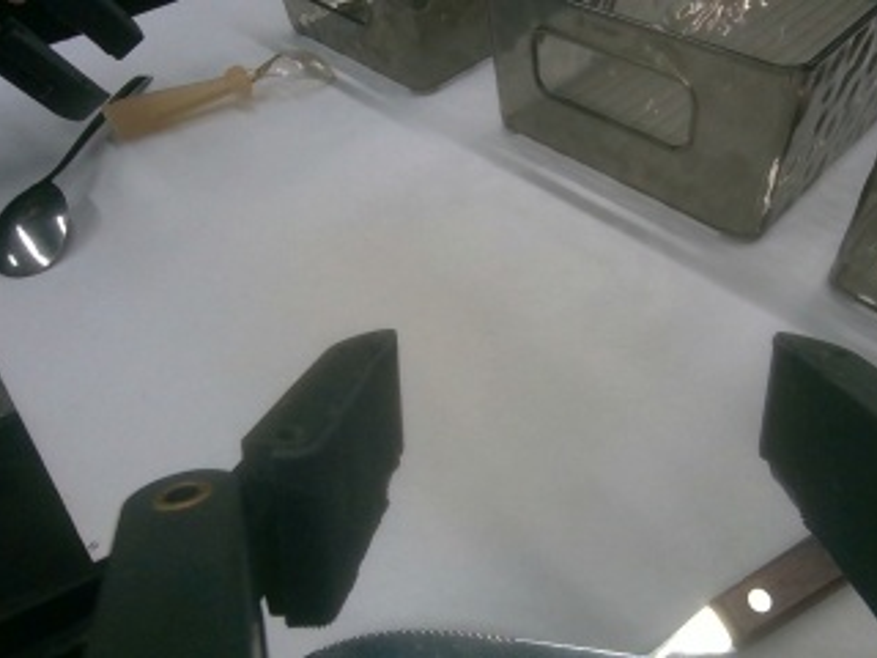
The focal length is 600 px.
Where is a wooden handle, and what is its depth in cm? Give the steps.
Location: (143, 113)
Opposite edges: (111, 123), (251, 83)
Apparent size = √((251 - 111)² + (123 - 83)²) = 146 px
Actual size ≈ 7.8 cm
Depth = focal length × actual size / apparent size = 600 × 7.8 / 146 = 32.1 cm
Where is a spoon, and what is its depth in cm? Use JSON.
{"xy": [31, 228], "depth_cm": 28.0}
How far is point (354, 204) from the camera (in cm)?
28.5
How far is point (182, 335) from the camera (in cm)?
24.0
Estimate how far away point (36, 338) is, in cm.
24.5
